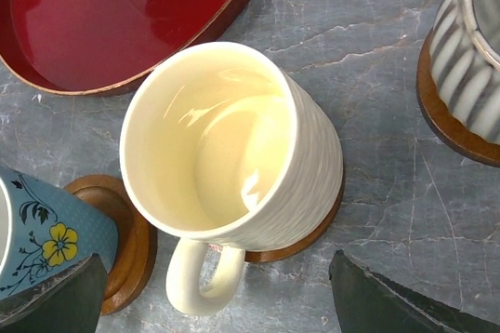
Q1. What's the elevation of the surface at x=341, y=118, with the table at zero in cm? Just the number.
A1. 0

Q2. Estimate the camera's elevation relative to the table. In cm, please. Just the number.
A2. 25

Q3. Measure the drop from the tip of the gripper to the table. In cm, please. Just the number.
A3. 12

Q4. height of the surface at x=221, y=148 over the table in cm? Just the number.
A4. 2

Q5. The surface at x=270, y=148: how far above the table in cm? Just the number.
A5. 2

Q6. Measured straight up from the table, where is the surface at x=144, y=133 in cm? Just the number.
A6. 9

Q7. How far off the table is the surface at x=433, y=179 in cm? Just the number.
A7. 0

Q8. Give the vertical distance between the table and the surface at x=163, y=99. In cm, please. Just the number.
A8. 9

